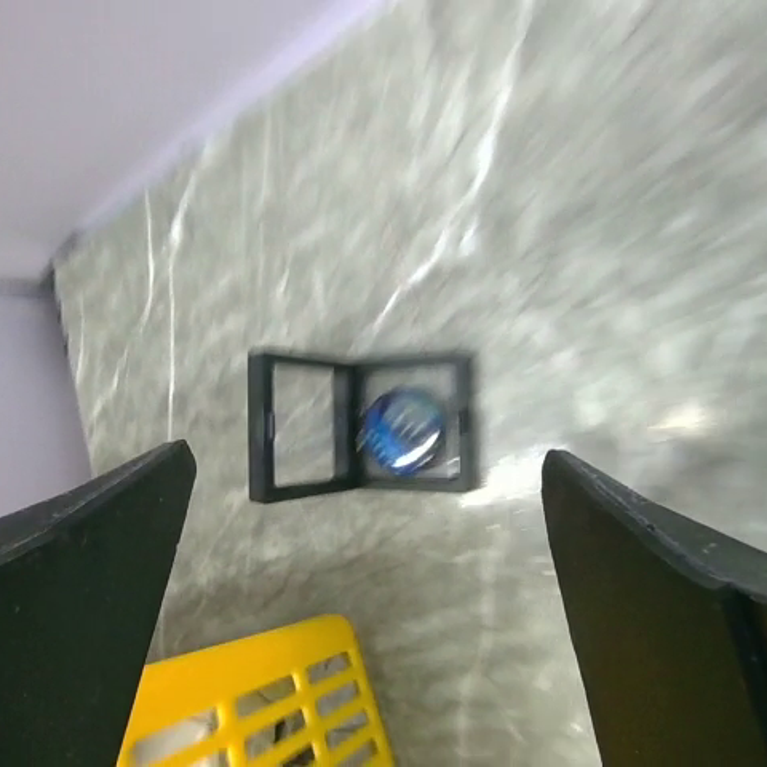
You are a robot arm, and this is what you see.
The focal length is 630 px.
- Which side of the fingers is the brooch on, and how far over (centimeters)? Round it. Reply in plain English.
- Close to 1 centimeter to the right.
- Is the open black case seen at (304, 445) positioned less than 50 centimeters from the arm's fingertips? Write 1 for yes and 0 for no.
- 1
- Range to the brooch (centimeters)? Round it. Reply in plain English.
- I'd say 32 centimeters.
